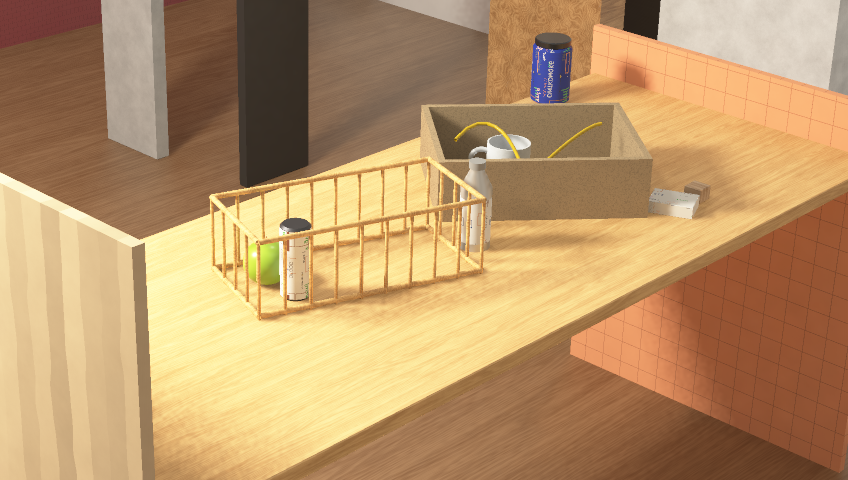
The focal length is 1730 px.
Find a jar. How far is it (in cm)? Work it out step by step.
Location: (551, 68)
Endpoints: (532, 66), (570, 69)
Apparent size = √((570 − 532)² + (69 − 66)²) = 38 px
Real size ≈ 8.3 cm
Depth = focal length × real size ÷ apparent size = 1730 × 8.3 ÷ 38 = 377.9 cm
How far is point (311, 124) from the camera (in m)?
5.718
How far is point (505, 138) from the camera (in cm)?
339.7
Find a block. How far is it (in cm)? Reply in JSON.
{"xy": [698, 190], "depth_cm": 332.8}
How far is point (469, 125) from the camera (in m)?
3.463
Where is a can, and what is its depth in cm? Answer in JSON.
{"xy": [295, 259], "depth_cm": 287.9}
